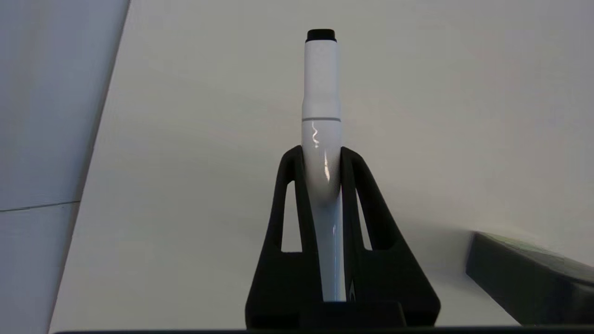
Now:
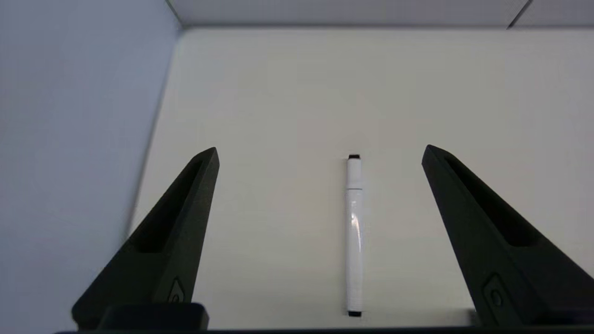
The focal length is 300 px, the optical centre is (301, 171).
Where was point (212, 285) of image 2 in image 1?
[192, 152]
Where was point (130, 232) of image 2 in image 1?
[110, 80]
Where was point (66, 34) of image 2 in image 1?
out of view
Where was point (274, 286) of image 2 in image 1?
[258, 166]
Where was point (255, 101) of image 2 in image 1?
out of view
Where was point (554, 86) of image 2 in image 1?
out of view
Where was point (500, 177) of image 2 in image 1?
[578, 86]
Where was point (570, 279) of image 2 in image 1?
on the gripper
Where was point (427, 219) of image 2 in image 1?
[457, 122]
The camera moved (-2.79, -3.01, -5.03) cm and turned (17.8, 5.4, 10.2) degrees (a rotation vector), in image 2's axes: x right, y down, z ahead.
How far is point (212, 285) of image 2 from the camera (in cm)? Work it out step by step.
In image 1: (192, 152)
Lens distortion: small
Without the rotation = (192, 152) rotated by (-17.8, -5.4, -10.2) degrees = (160, 272)
Parallax in x = 160 - 212 = -52 px
Pixels from centre = 160 - 301 = -141 px
Depth = (focal length · move right - pixels from centre · move ahead) / parallax = (300 · (-2.79) - (-141) · (-5.03)) / (-52) = (-837 - 709.23) / (-52) = -1546.23 / (-52) = 29.7 cm
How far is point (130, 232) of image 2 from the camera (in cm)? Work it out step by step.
In image 1: (110, 80)
Lens distortion: small
Without the rotation = (110, 80) rotated by (-17.8, -5.4, -10.2) degrees = (68, 211)
Parallax in x = 68 - 130 = -62 px
Pixels from centre = 68 - 301 = -233 px
Depth = (focal length · move right - pixels from centre · move ahead) / parallax = (300 · (-2.79) - (-233) · (-5.03)) / (-62) = (-837 - 1171.99) / (-62) = -2008.99 / (-62) = 32.4 cm
